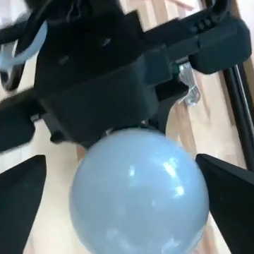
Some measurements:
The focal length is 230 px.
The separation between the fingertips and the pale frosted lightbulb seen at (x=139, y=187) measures 2.4 cm.
